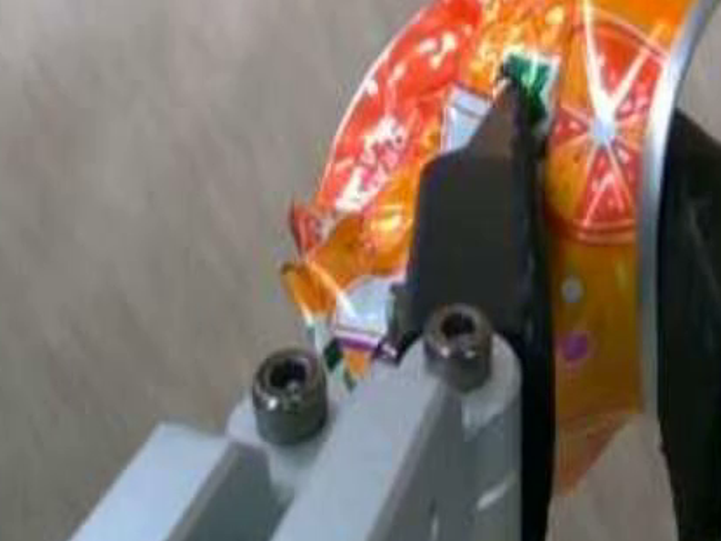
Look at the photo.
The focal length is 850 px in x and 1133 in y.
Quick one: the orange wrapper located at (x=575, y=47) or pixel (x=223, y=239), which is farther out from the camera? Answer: pixel (x=223, y=239)
